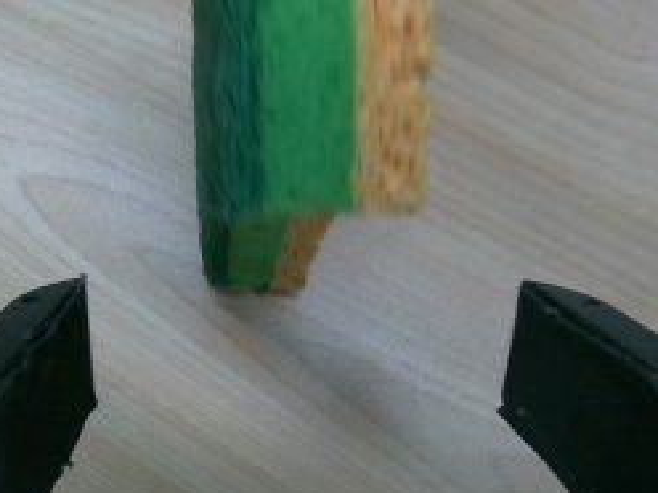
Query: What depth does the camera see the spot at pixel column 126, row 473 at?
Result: 13.8 cm
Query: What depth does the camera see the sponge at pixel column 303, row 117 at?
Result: 6.6 cm
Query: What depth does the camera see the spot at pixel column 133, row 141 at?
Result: 16.1 cm
